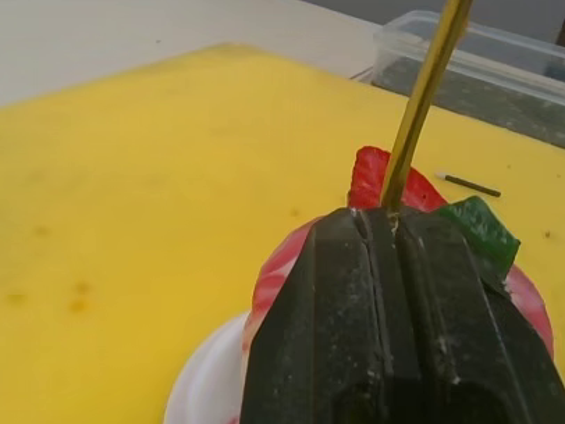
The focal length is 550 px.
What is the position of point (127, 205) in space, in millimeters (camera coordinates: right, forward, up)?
(-74, 271, 4)

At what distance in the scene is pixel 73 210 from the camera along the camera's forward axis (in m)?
0.26

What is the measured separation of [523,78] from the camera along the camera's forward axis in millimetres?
391

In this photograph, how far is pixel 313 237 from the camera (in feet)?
0.25

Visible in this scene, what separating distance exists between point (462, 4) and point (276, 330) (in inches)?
2.08

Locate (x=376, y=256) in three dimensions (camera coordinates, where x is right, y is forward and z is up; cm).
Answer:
(1.3, 7.2, -0.6)

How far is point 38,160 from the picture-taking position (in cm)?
29.6

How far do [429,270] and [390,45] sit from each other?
1.431 feet

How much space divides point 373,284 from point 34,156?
0.896 ft

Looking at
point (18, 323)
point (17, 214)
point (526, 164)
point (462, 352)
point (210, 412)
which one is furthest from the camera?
point (526, 164)

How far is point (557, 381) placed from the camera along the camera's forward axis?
0.06m

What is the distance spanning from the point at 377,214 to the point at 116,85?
0.35 m

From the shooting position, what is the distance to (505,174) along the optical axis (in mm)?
345

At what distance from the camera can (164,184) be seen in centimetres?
29.0

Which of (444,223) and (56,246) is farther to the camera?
(56,246)

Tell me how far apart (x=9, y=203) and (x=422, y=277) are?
24.2 cm

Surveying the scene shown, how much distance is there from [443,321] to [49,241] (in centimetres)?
21.6

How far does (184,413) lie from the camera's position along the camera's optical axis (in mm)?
170

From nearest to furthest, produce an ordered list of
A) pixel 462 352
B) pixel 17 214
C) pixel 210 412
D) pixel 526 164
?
pixel 462 352 → pixel 210 412 → pixel 17 214 → pixel 526 164

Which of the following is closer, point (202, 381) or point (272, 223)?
point (202, 381)

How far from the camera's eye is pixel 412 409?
60mm

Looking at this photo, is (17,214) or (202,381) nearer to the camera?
(202,381)

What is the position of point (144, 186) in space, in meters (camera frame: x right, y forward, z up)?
(-0.069, 0.285, 0.013)
